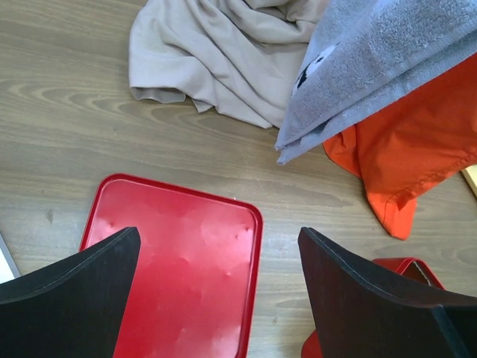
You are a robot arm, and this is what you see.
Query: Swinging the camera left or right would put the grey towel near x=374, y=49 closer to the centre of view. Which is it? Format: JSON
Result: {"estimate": "right"}
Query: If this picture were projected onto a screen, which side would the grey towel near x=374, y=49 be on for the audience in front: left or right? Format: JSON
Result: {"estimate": "right"}
